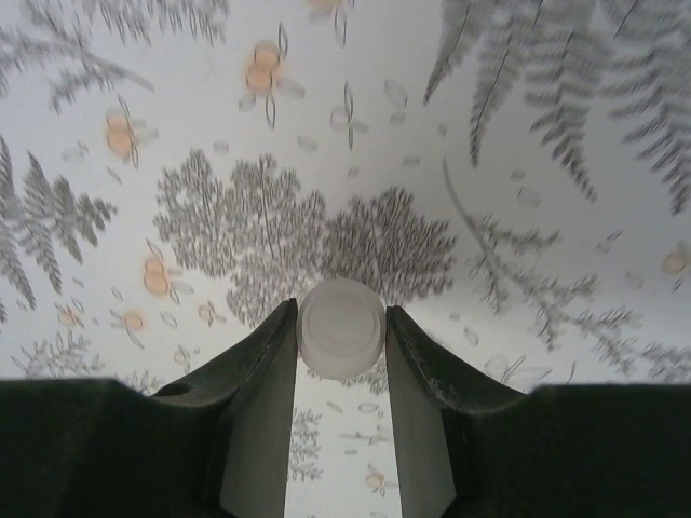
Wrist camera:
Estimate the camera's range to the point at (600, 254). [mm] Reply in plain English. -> The estimated depth of the point at (600, 254) from the camera is 155 mm.
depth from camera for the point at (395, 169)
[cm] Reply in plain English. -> The camera is separated from the point at (395, 169) by 15.4 cm.
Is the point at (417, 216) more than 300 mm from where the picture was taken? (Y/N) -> N.
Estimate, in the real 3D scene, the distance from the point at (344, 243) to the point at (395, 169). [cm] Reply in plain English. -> Measured point to point, the point at (344, 243) and the point at (395, 169) are 3.4 cm apart.
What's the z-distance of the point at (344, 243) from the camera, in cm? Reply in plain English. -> The z-distance from the camera to the point at (344, 243) is 16.6 cm.
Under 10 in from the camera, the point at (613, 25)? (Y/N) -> Y.
